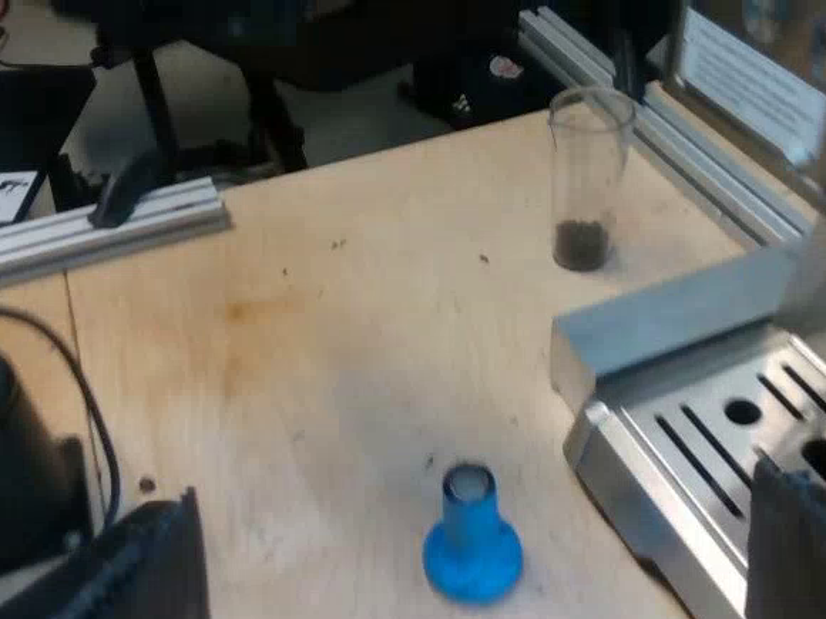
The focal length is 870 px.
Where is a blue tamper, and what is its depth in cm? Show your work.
Position in the image: (473, 541)
Edge pixels: (427, 534), (516, 534)
Size in the image = 516 - 427 = 89 px
True size: about 4.4 cm
Depth = focal length * true size / size in the image = 870 * 4.4 / 89 = 43.0 cm
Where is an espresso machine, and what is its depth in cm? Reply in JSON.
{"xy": [798, 128], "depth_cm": 26.7}
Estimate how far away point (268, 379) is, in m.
0.536
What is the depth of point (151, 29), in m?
0.284
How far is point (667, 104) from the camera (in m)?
0.696
